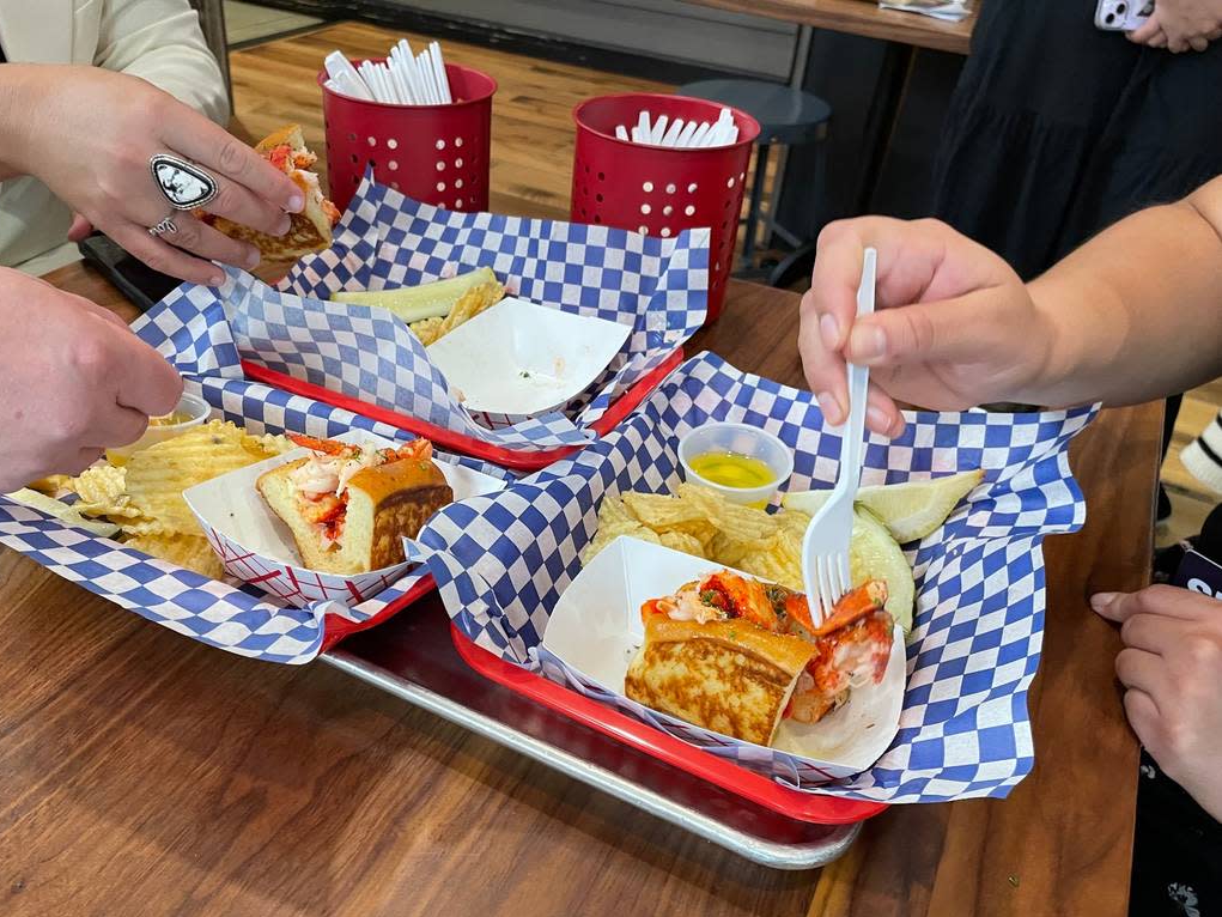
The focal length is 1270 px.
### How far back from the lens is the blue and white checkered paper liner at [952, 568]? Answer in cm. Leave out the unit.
59.9

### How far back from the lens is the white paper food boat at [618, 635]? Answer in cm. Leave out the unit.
58.1

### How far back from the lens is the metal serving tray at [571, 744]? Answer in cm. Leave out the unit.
51.5

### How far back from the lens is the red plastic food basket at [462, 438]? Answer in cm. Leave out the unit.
69.6

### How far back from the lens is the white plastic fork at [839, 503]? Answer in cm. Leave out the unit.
55.9

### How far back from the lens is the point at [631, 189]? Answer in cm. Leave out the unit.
80.5

